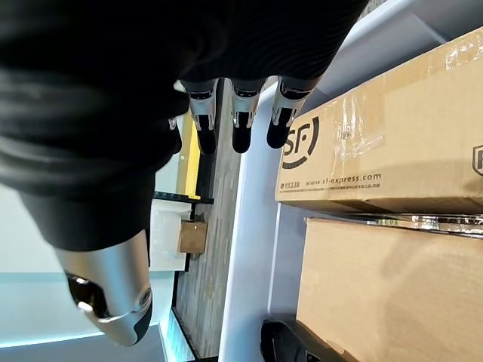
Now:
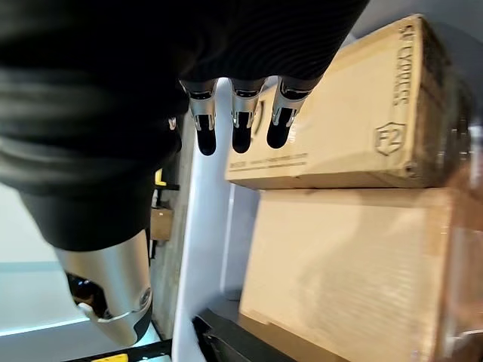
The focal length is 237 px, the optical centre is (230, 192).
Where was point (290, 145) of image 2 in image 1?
[356, 165]
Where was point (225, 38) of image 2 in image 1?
on the gripper
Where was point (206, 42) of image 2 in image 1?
on the gripper
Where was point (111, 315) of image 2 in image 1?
on the gripper
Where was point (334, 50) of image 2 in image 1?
on the gripper
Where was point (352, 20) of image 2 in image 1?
on the gripper
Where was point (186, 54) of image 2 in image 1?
on the gripper
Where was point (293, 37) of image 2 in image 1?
on the gripper
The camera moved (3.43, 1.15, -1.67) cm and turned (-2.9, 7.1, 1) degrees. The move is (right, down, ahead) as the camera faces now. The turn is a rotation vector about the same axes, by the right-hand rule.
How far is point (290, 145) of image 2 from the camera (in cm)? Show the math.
In image 1: (356, 165)
Lens distortion: small
Without the rotation = (356, 165) rotated by (2.9, -7.1, -1) degrees = (321, 153)
Disparity in x = 321 - 290 = 31 px
Pixels from centre = 321 - 230 = 91 px
Depth = (focal length · move right - pixels from centre · move ahead) / disparity = (237 · 3.43 - 91 · (-1.67)) / 31 = (812.91 - (-151.97)) / 31 = 964.88 / 31 = 31.1 cm
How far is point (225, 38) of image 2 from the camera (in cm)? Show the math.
In image 1: it moves with the camera, so can't triangulate
Depth by eye ≈ 6.0 cm
